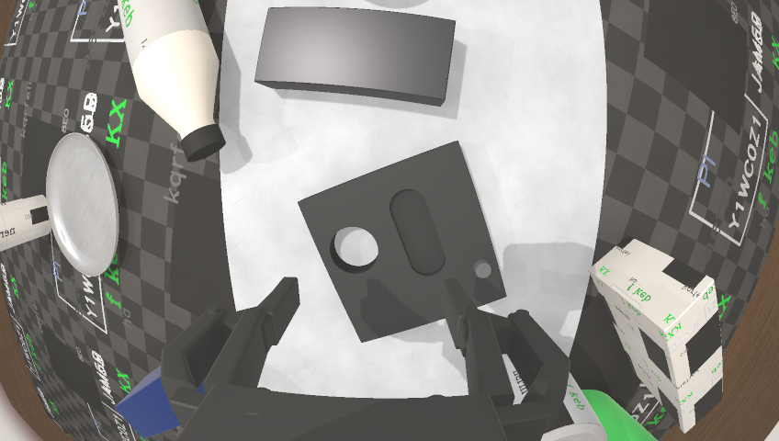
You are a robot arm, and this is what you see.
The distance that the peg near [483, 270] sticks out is 0.7 cm.
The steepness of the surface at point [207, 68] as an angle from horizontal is 83 degrees.
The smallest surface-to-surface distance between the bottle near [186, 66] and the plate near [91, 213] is 9.7 cm.
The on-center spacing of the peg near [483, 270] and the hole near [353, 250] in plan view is 8.8 cm.
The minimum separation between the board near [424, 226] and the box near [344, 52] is 2.5 cm.
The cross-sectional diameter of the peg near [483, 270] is 1.1 cm.
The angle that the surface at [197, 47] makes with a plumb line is 22 degrees.
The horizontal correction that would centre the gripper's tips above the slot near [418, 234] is 2.3 cm.
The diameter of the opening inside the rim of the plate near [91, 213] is 15.2 cm.
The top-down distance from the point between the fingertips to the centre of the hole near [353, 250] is 2.2 cm.
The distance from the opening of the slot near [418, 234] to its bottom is 0.5 cm.
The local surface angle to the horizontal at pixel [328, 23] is 0 degrees.
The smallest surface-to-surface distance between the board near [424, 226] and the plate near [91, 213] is 19.0 cm.
